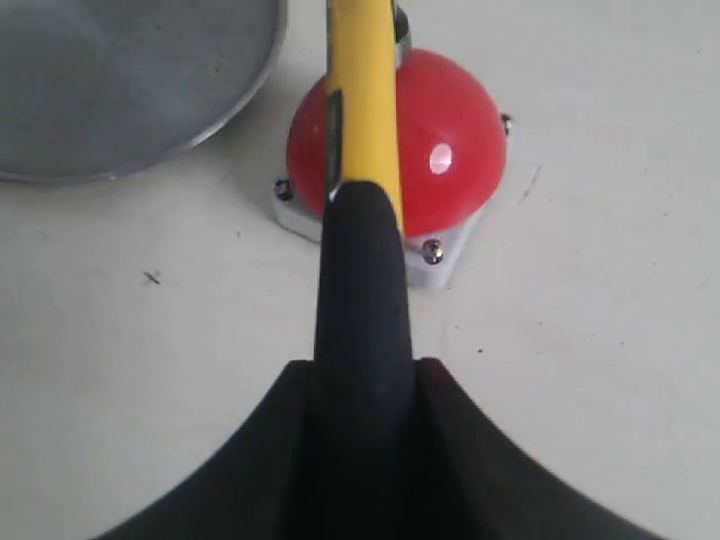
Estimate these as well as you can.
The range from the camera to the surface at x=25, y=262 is 26.5cm.
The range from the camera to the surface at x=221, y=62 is 32.0cm.
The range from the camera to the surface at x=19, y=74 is 31.6cm.
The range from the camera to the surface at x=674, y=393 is 22.1cm.
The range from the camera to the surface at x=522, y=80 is 30.5cm.
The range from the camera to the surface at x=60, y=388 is 23.5cm.
